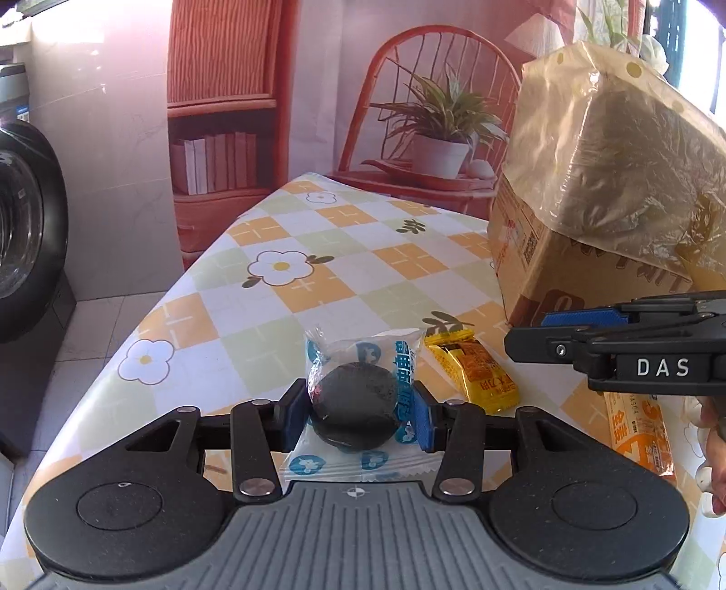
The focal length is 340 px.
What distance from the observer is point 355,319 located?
246 millimetres

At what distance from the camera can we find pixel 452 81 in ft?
1.778

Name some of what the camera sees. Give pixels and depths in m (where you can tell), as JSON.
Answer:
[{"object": "orange snack packet", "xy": [640, 431]}, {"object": "translucent plastic bag", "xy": [613, 145], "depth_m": 0.148}, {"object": "cardboard box", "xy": [545, 272], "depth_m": 0.214}, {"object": "table", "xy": [282, 291], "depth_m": 0.262}, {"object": "printed backdrop", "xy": [409, 100], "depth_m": 0.550}, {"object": "dark round cake", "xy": [354, 404], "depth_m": 0.135}]

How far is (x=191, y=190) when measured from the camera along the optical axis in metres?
0.521

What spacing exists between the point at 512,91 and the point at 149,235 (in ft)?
3.388

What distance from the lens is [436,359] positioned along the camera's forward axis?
0.223 m

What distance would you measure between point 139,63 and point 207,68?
0.415 metres

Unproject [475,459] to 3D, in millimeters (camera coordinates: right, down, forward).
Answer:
(27, 35, 69)

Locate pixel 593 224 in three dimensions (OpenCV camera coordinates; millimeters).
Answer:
(158, -55, 181)

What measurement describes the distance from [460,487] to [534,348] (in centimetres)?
11.0

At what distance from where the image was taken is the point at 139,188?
29.90 inches

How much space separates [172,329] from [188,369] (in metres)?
0.041

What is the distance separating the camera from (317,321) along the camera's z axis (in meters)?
0.238

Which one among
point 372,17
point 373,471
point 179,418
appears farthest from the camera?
point 372,17

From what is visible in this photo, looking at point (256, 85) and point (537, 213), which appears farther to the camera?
point (256, 85)

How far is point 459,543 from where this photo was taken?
0.045 m

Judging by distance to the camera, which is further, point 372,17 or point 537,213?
point 372,17

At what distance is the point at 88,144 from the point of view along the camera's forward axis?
61.8 centimetres
